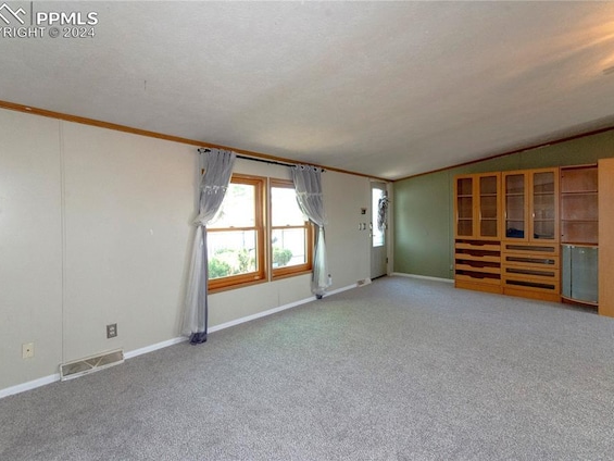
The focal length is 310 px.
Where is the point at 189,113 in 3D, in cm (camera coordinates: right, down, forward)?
(-104, -104, 274)

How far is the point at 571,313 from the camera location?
415 centimetres

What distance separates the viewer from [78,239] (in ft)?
8.81

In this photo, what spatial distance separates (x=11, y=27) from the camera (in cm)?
160

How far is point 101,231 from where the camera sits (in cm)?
281

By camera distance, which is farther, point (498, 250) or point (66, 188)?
point (498, 250)

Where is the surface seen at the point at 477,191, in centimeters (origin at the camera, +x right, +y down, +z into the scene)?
(310, -70, 554)

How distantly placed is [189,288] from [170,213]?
2.72 feet

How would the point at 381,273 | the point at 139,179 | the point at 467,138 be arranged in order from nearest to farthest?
1. the point at 139,179
2. the point at 467,138
3. the point at 381,273

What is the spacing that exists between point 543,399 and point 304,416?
172 centimetres

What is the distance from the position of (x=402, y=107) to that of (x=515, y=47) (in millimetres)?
1021

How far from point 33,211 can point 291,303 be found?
3.18 meters

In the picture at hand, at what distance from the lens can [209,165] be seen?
346cm

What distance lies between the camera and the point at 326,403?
2.17 metres

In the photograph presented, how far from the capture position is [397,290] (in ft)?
18.4

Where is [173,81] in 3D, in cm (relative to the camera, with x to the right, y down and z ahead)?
(-95, -106, 218)

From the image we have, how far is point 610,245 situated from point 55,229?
20.7 ft

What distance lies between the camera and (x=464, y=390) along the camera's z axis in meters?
2.31

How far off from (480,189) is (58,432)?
6.26 meters

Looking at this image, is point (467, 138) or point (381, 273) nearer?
point (467, 138)

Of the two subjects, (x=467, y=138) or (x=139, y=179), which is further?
(x=467, y=138)

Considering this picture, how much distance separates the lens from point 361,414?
6.70ft

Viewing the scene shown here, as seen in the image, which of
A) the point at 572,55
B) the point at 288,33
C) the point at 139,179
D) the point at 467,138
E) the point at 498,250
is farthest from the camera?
the point at 498,250
